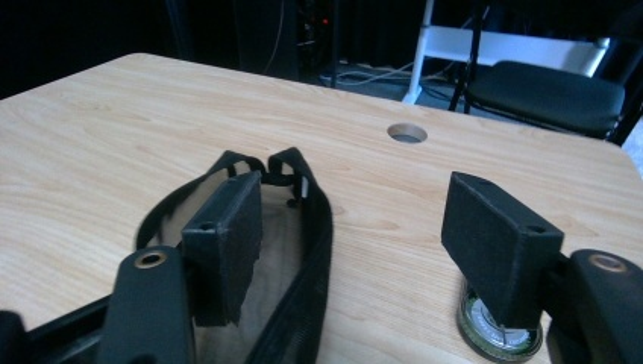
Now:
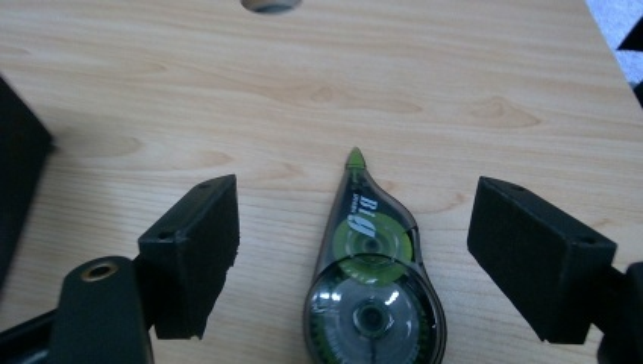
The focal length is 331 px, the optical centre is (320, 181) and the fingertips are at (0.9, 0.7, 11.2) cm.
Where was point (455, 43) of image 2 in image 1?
[535, 177]
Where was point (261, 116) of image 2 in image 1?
[413, 205]
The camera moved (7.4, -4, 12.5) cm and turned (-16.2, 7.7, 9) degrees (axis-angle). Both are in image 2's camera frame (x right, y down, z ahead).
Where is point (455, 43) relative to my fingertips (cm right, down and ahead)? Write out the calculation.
In image 1: (535, 177)
Lens distortion: small
Corrected for the turn = (535, 177) rotated by (16.2, -7.7, -9) degrees = (476, 54)
Disparity in x = 476 - 455 = 21 px
Pixels from centre = 476 - 320 = 156 px
Depth = (focal length * move right - pixels from centre * move ahead) / disparity = (331 * 7.4 - 156 * 12.5) / 21 = (2449.4 - 1950) / 21 = 499.4 / 21 = 23.8 cm
Right of the camera = (x - centre x) * depth / focal length = (455 - 320) * 23.8 / 331 = 9.7 cm
Down from the camera = (y - centre y) * depth / focal length = (43 - 181) * 23.8 / 331 = -9.9 cm
From the fingertips = (right, down, depth) - fingertips = (9.7, -9.9, 23.8) - (0.9, 0.7, 11.2) = (8.8, -10.6, 12.6) cm
Is that point where the fingertips would close? no
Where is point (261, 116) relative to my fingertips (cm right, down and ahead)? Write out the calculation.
In image 1: (413, 205)
Lens distortion: small
Corrected for the turn = (413, 205) rotated by (16.2, -7.7, -9) degrees = (363, 100)
Disparity in x = 363 - 261 = 102 px
Pixels from centre = 363 - 320 = 43 px
Depth = (focal length * move right - pixels from centre * move ahead) / disparity = (331 * 7.4 - 43 * 12.5) / 102 = (2449.4 - 537.5) / 102 = 1911.9 / 102 = 18.7 cm
Right of the camera = (x - centre x) * depth / focal length = (261 - 320) * 18.7 / 331 = -3.3 cm
Down from the camera = (y - centre y) * depth / focal length = (116 - 181) * 18.7 / 331 = -3.7 cm
From the fingertips = (right, down, depth) - fingertips = (-3.3, -3.7, 18.7) - (0.9, 0.7, 11.2) = (-4.2, -4.4, 7.5) cm
Is that point where the fingertips would close? no
